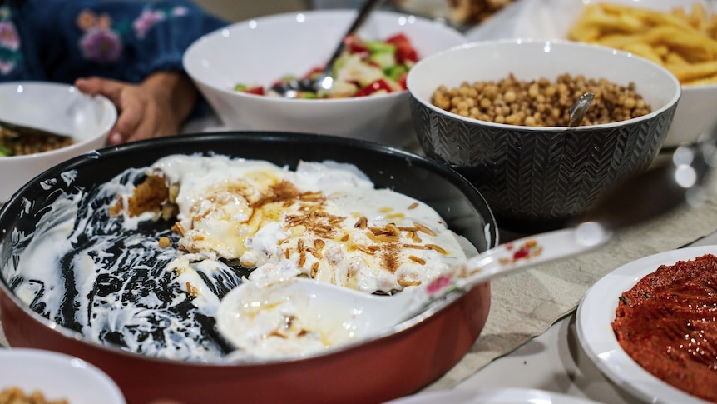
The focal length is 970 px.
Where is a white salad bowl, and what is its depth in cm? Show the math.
Location: (299, 57)
Edges: (186, 70), (461, 42)
Apparent span = √((461 - 186)² + (70 - 42)²) = 276 px
Actual span ≈ 25.2 cm
Depth = focal length · actual span / apparent span = 970 · 25.2 / 276 = 88.6 cm
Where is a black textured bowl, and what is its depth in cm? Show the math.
Location: (540, 153)
Edges: (415, 123), (665, 136)
Apparent span = √((665 - 415)² + (136 - 123)²) = 250 px
Actual span ≈ 17.3 cm
Depth = focal length · actual span / apparent span = 970 · 17.3 / 250 = 67.1 cm
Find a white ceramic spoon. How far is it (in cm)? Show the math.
Location: (377, 309)
Edges: (220, 329), (606, 239)
Apparent span = √((606 - 220)² + (329 - 239)²) = 396 px
Actual span ≈ 23.2 cm
Depth = focal length · actual span / apparent span = 970 · 23.2 / 396 = 56.8 cm
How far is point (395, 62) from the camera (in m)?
0.881
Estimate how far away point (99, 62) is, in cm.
93.1
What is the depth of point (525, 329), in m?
0.605
